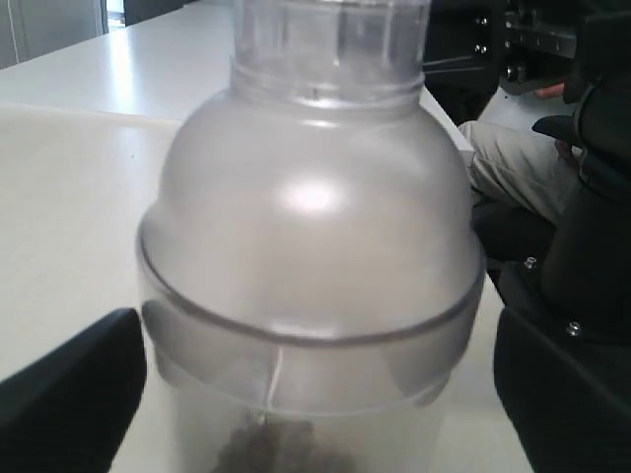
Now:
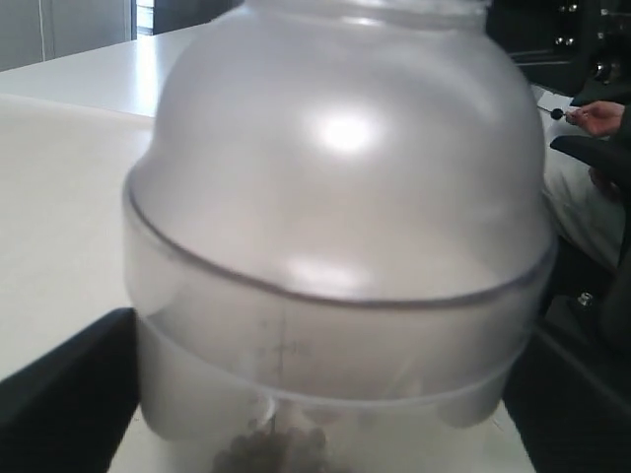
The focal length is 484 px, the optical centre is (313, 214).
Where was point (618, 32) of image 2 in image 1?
[520, 42]
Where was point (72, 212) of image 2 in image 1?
[66, 214]
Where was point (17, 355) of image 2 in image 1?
[32, 345]
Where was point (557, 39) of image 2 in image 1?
[476, 47]
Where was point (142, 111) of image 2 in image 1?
[120, 109]
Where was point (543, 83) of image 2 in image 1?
[465, 86]
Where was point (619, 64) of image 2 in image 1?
[524, 67]
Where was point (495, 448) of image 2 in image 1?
[449, 393]
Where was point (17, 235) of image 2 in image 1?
[17, 238]
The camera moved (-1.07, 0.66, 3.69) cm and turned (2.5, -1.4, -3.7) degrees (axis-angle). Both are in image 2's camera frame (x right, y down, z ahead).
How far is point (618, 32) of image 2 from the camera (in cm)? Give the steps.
Same point in image 1: (520, 42)
Lens distortion: small
With the camera's turn undone = (520, 42) rotated by (-2.5, 1.4, 3.7) degrees = (541, 78)
Disparity in x = 541 - 618 = -77 px
Pixels from centre = 541 - 313 = 228 px
Depth = (focal length * move right - pixels from centre * move ahead) / disparity = (484 * (-1.07) - 228 * 3.69) / (-77) = (-517.88 - 841.32) / (-77) = -1359.2 / (-77) = 17.7 cm
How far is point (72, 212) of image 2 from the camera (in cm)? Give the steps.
Same point in image 1: (66, 214)
Lens distortion: small
With the camera's turn undone = (66, 214) rotated by (-2.5, 1.4, 3.7) degrees = (80, 220)
Disparity in x = 80 - 72 = 8 px, too small to triangulate
Depth by eye: about 40.3 cm
